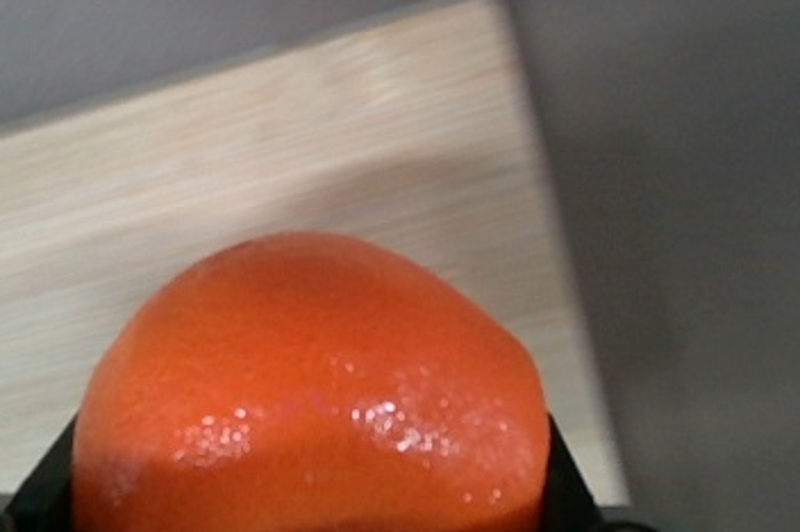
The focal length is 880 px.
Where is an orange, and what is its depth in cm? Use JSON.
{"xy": [312, 437], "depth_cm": 12.0}
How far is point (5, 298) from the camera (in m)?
0.198
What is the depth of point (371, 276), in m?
0.135
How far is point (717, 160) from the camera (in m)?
0.204
